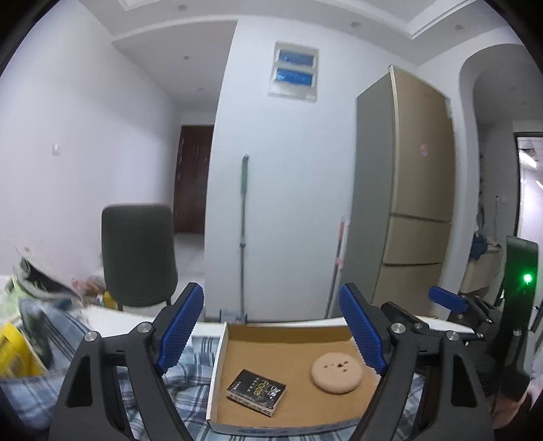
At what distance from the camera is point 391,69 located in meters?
0.723

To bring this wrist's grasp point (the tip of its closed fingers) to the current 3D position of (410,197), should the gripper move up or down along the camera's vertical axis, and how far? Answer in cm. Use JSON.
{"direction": "up", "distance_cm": 18.9}

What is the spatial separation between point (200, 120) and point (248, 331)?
416.2 centimetres

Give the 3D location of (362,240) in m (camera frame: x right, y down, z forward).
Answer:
(0.545, 0.066, 1.161)

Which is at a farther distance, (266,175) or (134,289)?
(266,175)

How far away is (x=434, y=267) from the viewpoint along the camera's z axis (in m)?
0.955

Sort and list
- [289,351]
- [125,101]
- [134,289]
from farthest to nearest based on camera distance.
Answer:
[125,101] > [134,289] > [289,351]

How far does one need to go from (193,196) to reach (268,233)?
9.577 ft

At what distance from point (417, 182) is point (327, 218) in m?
0.653

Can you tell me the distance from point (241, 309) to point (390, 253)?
1.057m

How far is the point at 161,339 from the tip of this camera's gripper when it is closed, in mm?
77

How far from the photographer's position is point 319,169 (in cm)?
129.7

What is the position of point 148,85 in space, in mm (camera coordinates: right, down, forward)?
(-1645, -1919, 1939)

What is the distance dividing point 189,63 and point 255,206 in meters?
2.050

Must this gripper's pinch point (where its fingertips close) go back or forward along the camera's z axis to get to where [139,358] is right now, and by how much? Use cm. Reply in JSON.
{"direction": "back", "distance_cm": 7.5}

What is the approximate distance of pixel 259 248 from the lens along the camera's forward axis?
1.356m

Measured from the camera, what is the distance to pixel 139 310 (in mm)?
1414

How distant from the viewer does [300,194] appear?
1317mm

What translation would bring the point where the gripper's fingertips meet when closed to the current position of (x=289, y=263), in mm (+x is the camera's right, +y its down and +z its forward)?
(126, 196, 1262)

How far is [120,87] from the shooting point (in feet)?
4.533

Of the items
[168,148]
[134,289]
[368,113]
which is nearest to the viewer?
[134,289]

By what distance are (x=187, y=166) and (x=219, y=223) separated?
115.81 inches

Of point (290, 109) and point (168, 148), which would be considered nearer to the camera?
point (290, 109)

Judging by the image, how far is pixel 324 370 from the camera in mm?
248

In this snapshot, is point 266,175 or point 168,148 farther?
point 168,148

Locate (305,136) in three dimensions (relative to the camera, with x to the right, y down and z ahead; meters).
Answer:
(0.225, -0.598, 1.250)

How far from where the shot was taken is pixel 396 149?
32.24 inches
